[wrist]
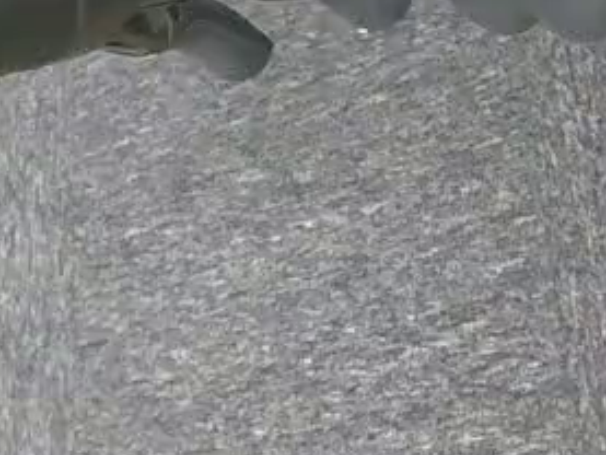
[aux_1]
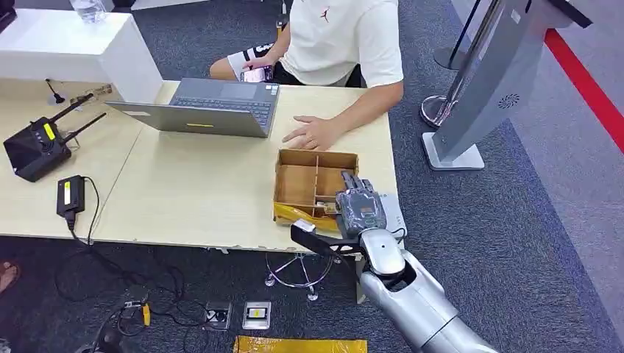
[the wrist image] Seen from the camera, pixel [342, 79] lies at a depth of 33 inches.
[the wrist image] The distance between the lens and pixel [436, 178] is 30 inches.
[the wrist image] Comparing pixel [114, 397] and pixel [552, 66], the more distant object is pixel [114, 397].
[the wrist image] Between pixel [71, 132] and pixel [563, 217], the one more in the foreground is pixel [563, 217].
